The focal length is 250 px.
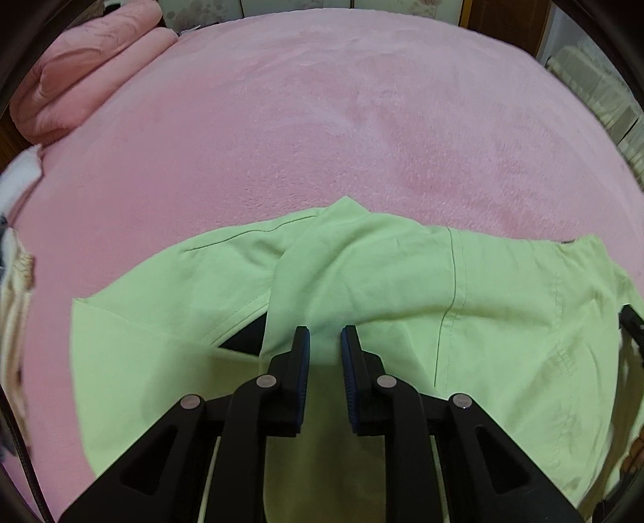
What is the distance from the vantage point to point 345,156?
144 millimetres

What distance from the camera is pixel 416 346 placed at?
96 millimetres

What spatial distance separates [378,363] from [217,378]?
0.072 meters

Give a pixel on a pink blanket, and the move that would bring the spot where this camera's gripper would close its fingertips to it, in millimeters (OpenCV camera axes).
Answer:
(322, 120), offset (2, -148, 31)

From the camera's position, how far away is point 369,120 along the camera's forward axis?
0.159m

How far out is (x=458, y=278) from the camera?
0.102 metres

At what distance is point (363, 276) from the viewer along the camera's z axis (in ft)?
0.340

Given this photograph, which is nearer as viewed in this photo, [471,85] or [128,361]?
[128,361]

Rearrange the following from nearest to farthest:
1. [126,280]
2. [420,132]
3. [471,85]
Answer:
[126,280] → [420,132] → [471,85]

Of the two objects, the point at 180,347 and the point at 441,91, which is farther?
the point at 441,91

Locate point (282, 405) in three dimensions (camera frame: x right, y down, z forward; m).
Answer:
(-0.011, 0.040, 0.067)

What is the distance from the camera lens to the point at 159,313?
0.358 feet

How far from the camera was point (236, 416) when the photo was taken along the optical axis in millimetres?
57

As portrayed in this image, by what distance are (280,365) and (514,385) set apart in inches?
4.40

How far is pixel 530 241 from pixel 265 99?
23.7 cm

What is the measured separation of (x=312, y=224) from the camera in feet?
0.379

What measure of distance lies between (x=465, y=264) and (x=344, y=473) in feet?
0.362

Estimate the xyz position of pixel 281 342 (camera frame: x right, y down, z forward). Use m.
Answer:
(-0.016, 0.030, 0.101)
